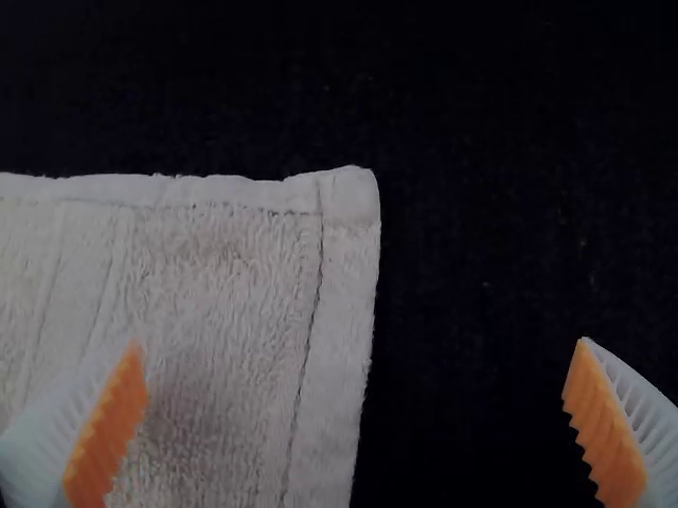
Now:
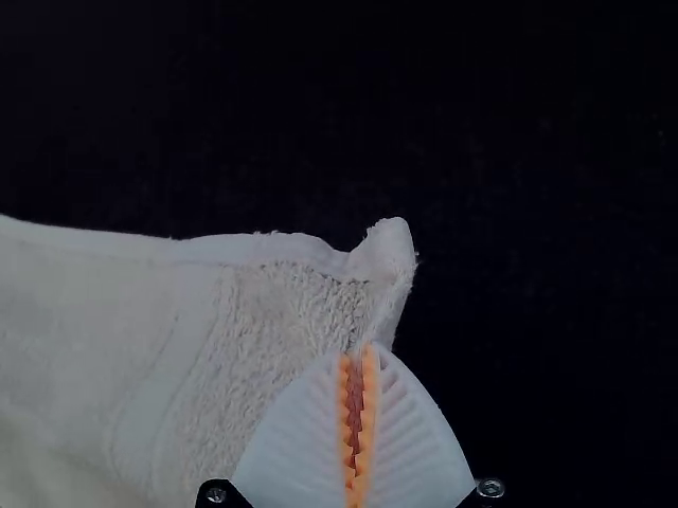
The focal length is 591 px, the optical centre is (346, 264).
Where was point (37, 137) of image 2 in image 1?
out of view
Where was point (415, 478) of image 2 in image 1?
out of view
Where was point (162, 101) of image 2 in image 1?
out of view
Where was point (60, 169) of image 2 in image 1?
out of view
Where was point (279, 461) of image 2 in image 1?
moved
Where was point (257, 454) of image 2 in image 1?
moved
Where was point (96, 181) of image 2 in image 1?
out of view
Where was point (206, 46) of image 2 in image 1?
out of view
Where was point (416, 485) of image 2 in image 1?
out of view
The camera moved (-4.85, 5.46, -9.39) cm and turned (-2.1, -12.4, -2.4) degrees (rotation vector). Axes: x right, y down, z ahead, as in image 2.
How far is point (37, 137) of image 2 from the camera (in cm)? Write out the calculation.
Same point in image 1: out of view, so can't triangulate
Estimated depth ≈ 33.1 cm
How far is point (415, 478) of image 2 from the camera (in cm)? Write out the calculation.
Same point in image 1: out of view, so can't triangulate
Estimated depth ≈ 8.8 cm
